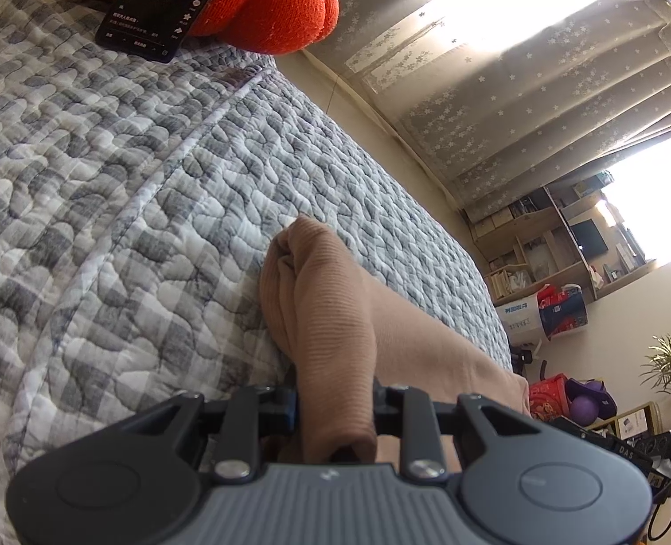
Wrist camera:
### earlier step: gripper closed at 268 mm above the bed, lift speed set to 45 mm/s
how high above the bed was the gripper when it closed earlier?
268 mm

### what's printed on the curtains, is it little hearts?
no, the curtains have little stars on them.

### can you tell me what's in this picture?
a black and grey gripper is at a bunched-up piece of tan ribbed fabric on a grey checked quilted bed, with star-patterned curtains, shelves and some odds and ends in the background.

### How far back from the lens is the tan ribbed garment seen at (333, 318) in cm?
12.4

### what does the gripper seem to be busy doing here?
folding or moving a piece of clothing

